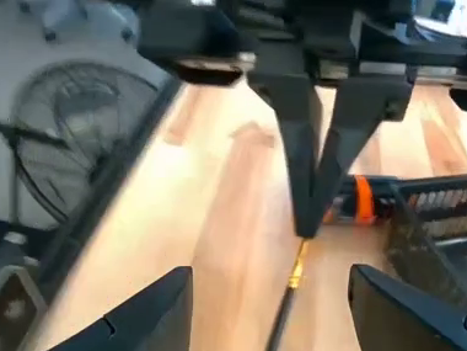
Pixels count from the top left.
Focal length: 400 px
Q1. aim check on the brush at 275,325, tolerance 5 centimeters
Answer in JSON.
A1. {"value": false}

Q2. depth of the brush at 275,325
(Unit: centimeters) No need to be exact. Answer in JSON.
A2. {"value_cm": 22}

